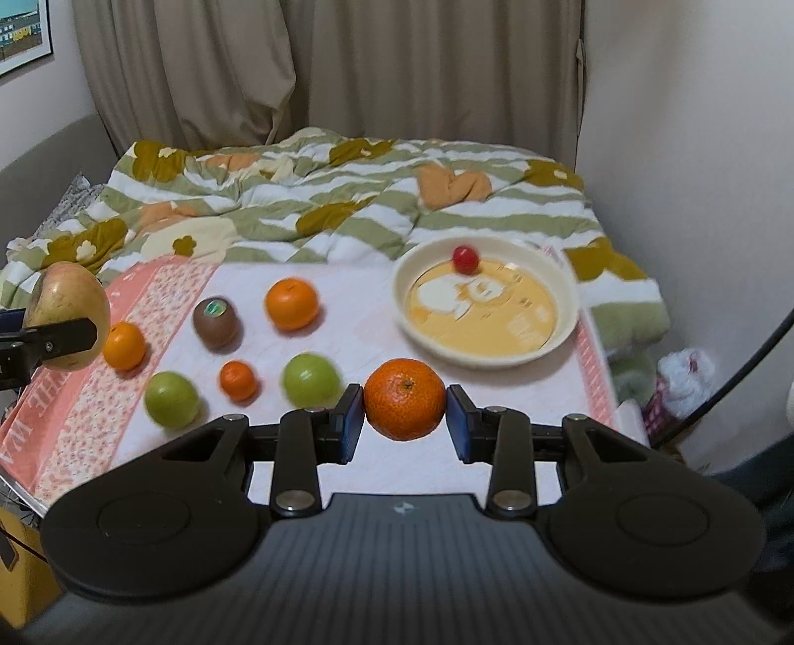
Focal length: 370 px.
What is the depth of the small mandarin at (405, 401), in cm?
13.8
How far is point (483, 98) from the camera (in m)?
1.302
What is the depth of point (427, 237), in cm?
86.1
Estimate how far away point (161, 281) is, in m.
0.460
